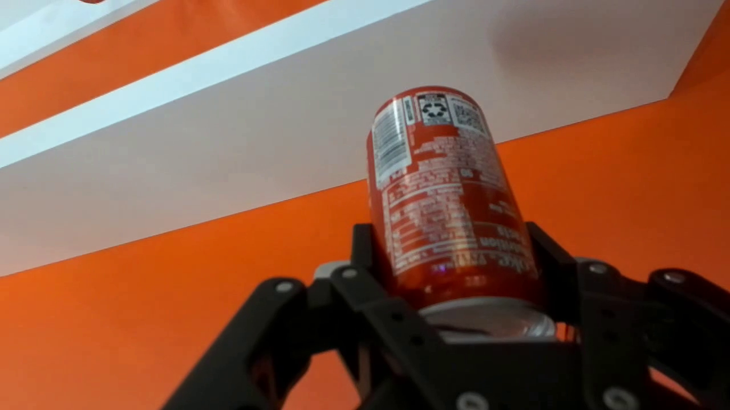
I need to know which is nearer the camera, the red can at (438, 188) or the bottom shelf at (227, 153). The red can.
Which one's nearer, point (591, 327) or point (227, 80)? Point (591, 327).
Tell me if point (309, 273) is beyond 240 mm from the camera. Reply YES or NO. YES.
